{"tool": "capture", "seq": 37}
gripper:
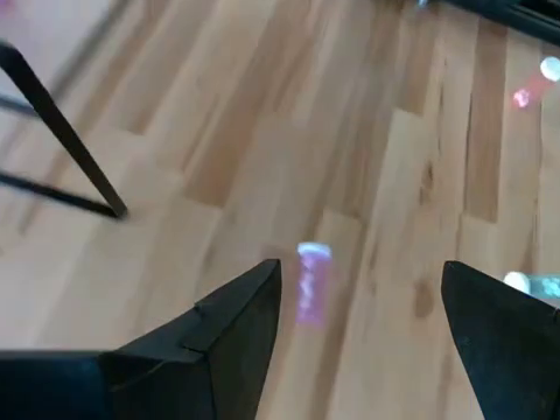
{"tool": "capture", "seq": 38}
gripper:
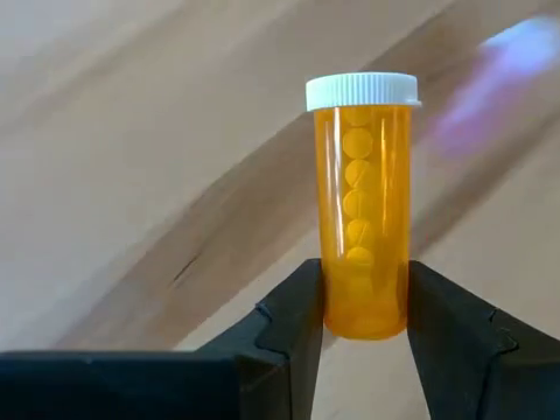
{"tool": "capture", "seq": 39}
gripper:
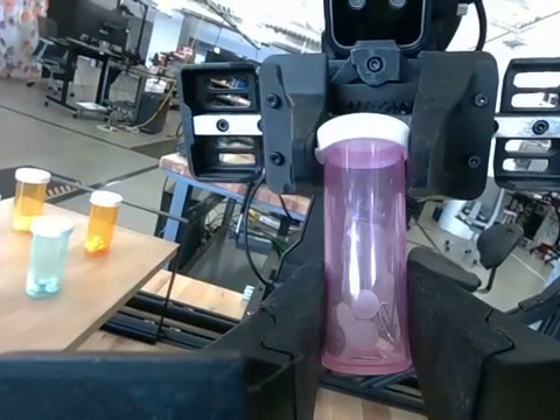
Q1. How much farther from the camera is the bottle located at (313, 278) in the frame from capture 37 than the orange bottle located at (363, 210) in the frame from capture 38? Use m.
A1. 0.235 metres

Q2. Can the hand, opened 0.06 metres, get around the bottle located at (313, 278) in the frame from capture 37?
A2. Yep

